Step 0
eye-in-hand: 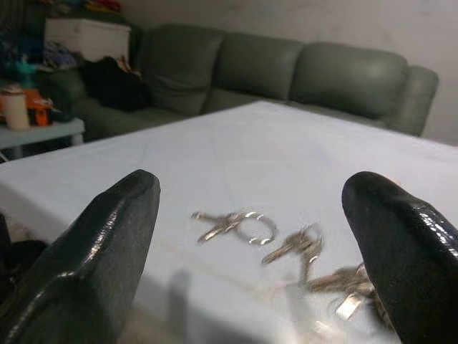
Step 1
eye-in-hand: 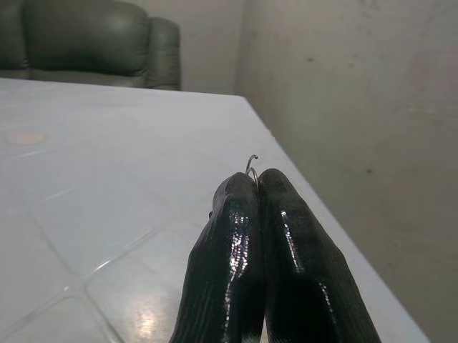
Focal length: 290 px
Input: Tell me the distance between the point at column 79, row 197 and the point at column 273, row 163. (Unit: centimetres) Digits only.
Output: 25.4
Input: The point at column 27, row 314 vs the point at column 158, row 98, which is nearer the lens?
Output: point at column 27, row 314
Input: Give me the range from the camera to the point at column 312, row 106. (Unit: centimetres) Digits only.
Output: 87.7
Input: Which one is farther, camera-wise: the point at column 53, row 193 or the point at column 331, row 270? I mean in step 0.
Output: point at column 53, row 193
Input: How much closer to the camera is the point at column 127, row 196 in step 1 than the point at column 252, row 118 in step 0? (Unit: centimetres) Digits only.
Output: 40.5
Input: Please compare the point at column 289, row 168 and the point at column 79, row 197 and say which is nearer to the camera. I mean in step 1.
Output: point at column 79, row 197
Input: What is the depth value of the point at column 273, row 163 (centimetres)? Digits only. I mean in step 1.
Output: 42.4
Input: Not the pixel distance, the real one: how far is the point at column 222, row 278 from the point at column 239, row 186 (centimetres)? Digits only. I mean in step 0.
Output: 15.8
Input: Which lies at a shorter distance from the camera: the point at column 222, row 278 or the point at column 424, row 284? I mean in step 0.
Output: point at column 424, row 284
